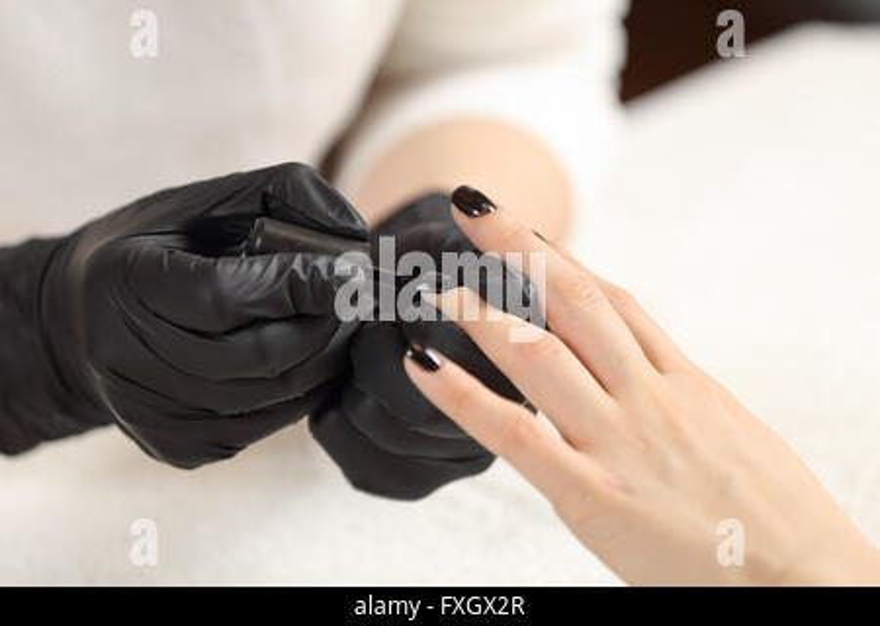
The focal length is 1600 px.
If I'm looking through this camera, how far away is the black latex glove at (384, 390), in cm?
58

